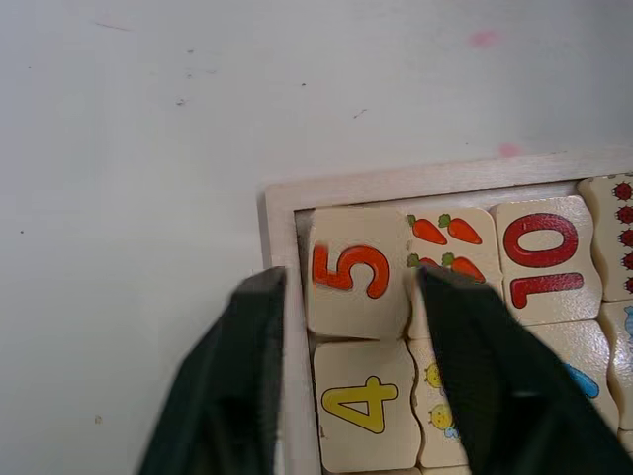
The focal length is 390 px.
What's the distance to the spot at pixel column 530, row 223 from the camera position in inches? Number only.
4.4
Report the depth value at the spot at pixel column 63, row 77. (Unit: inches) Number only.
4.8
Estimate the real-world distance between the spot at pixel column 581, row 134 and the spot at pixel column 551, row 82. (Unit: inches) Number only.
0.7
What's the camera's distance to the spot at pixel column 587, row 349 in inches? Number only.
4.3
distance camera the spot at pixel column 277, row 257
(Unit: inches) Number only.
4.6
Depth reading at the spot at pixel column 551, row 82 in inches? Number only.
4.6
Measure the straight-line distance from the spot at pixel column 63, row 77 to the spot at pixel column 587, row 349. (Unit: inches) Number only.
7.0
